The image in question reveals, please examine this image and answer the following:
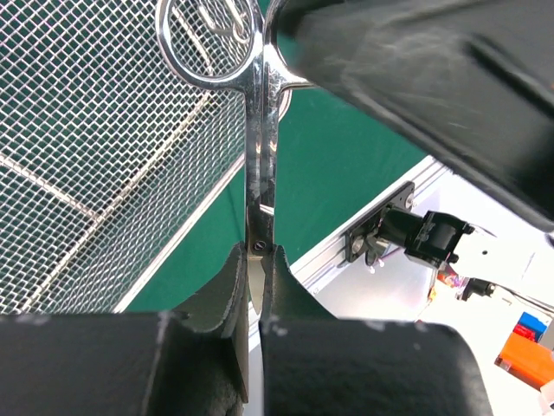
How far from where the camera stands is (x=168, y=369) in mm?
35

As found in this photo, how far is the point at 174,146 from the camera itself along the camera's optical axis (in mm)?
278

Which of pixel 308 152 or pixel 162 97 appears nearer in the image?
pixel 162 97

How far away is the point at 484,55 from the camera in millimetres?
73

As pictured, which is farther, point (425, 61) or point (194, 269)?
point (194, 269)

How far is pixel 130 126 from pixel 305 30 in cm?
21.2

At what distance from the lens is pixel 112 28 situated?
21.9cm

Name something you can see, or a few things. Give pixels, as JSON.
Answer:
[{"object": "wire tray", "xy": [104, 173]}]

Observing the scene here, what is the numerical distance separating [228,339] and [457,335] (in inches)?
1.32

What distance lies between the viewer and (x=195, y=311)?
76 mm

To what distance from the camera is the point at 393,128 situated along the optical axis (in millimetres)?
82

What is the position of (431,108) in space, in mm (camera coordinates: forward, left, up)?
(79, -37, 24)

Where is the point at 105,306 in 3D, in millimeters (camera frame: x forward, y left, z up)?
(231, 116, -64)

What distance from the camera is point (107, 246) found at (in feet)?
0.857

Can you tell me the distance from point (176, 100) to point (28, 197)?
123mm

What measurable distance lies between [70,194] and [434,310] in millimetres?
1172

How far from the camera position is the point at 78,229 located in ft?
0.819

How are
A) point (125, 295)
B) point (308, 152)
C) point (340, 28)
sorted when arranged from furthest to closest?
point (308, 152), point (125, 295), point (340, 28)
